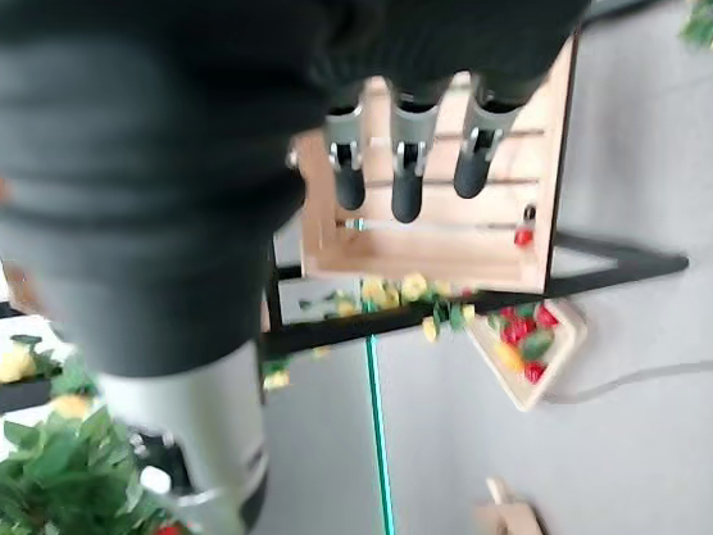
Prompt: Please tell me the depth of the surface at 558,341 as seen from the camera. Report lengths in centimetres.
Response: 110.6 centimetres

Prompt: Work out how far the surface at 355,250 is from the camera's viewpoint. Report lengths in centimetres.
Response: 70.9 centimetres

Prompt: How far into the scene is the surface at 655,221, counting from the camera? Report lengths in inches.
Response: 35.4 inches

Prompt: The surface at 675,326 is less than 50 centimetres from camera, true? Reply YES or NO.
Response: NO

